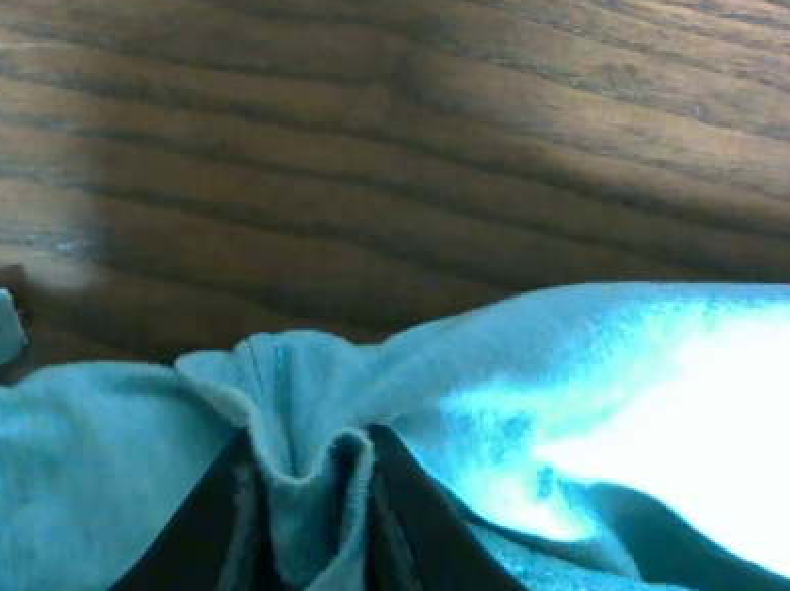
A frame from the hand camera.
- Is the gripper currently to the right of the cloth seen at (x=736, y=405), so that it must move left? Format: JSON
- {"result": false}
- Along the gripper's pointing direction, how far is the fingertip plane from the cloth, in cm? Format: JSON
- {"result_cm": 3.7}
